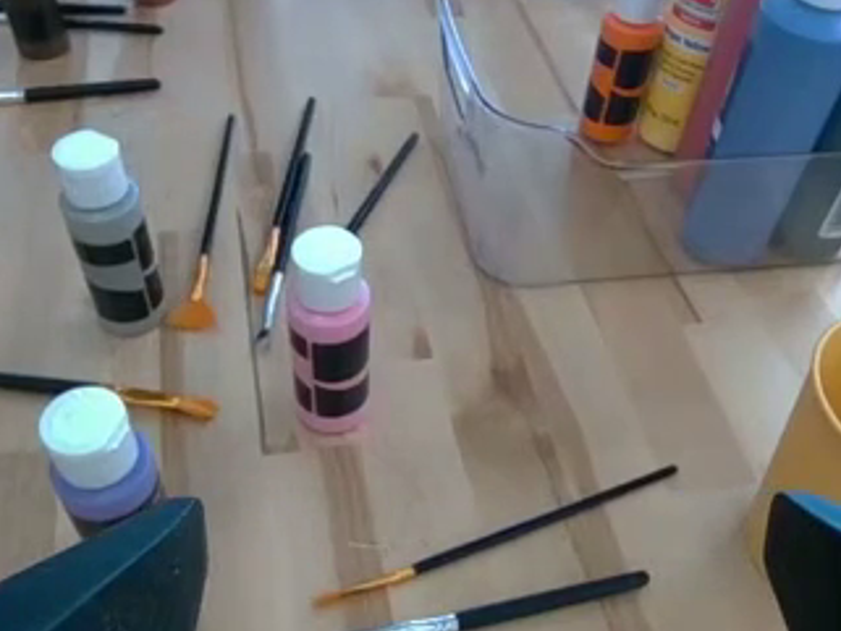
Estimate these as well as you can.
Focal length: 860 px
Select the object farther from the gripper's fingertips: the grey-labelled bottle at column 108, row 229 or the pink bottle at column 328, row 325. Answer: grey-labelled bottle
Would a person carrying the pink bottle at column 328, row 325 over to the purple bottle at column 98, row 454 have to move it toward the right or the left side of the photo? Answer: left
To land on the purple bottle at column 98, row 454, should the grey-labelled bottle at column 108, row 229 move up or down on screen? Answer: down
